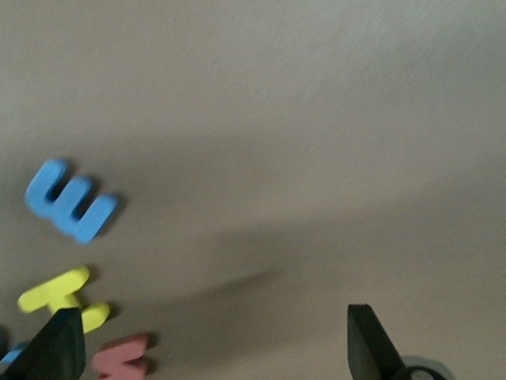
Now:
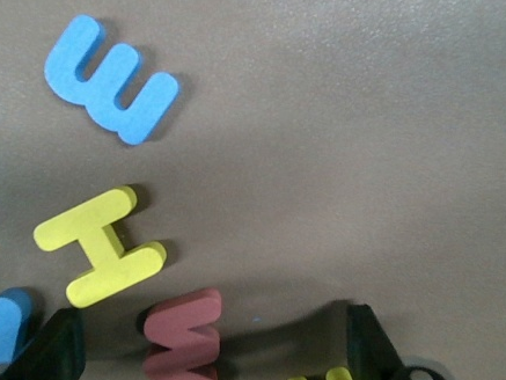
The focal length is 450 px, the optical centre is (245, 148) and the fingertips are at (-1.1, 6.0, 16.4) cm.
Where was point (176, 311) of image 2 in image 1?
[115, 350]
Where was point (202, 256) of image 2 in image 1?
[134, 312]
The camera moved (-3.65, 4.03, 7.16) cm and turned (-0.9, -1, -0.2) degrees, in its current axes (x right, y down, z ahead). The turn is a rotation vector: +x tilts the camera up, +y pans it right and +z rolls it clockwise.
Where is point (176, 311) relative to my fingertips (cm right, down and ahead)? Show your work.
Match in image 1: (115, 350)
Lens distortion: small
Without the rotation = (115, 350) rotated by (0.9, 1, 0.2) degrees = (124, 340)
Parallax in x = 124 − 176 = -52 px
Pixels from centre = 124 − 245 = -121 px
Depth = (focal length × move right − pixels from centre × move ahead) / parallax = (450 × (-3.65) − (-121) × 7.16) / (-52) = (-1642.5 − (-866.36)) / (-52) = -776.14 / (-52) = 14.9 cm
Right of the camera = (x − centre x) × depth / focal length = (176 − 245) × 14.9 / 450 = -2.3 cm
Down from the camera = (y − centre y) × depth / focal length = (311 − 148) × 14.9 / 450 = 5.4 cm
Offset = (right, down, depth) − fingertips = (-2.3, 5.4, 14.9) − (-1.1, 6.0, 16.4) = (-1.2, -0.6, -1.5) cm
Between the fingers? yes
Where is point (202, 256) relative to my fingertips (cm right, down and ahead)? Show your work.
Match in image 1: (134, 312)
Lens distortion: small
Without the rotation = (134, 312) rotated by (0.9, 1, 0.2) degrees = (142, 303)
Parallax in x = 142 − 202 = -60 px
Pixels from centre = 142 − 245 = -103 px
Depth = (focal length × move right − pixels from centre × move ahead) / parallax = (450 × (-3.65) − (-103) × 7.16) / (-60) = (-1642.5 − (-737.48)) / (-60) = -905.02 / (-60) = 15.1 cm
Right of the camera = (x − centre x) × depth / focal length = (202 − 245) × 15.1 / 450 = -1.4 cm
Down from the camera = (y − centre y) × depth / focal length = (256 − 148) × 15.1 / 450 = 3.6 cm
Offset = (right, down, depth) − fingertips = (-1.4, 3.6, 15.1) − (-1.1, 6.0, 16.4) = (-0.3, -2.4, -1.3) cm
Between the fingers? no
